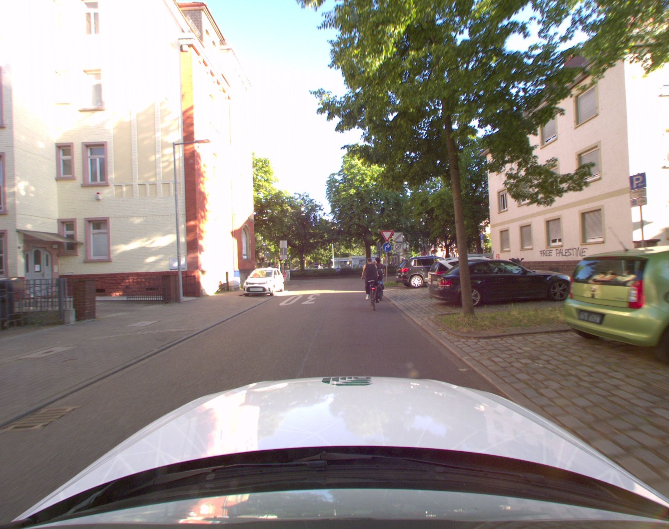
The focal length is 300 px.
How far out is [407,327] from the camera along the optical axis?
280 inches

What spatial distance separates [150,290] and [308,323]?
1253 centimetres

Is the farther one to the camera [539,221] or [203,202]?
[539,221]

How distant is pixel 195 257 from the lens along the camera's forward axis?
15.9 metres

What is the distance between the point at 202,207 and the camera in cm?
1677

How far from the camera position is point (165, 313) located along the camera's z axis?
10361 millimetres

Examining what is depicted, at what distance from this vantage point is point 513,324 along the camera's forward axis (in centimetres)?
610

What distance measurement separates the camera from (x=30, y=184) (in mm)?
15041

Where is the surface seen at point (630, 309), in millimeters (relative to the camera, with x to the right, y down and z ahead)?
(3841, 575, 3831)

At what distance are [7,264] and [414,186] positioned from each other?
60.6 feet

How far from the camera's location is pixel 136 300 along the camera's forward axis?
13.9 m

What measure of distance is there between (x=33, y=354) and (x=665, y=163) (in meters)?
21.5

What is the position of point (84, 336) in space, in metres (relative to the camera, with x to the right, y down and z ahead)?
(-5.78, 1.64, 7.17)

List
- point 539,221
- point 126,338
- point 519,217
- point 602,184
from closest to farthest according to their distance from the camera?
point 126,338
point 602,184
point 539,221
point 519,217

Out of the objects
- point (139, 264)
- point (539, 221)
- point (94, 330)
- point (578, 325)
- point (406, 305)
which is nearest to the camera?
point (578, 325)

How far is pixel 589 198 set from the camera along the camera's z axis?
578 inches

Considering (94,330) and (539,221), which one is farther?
(539,221)

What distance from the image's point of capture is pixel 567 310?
16.1 ft

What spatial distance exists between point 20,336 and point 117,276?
10.2 metres

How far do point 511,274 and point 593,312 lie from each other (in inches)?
184

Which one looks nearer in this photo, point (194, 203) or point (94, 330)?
point (94, 330)

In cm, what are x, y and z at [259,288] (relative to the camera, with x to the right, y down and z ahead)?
(-396, 127, 1615)

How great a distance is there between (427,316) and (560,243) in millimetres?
14333
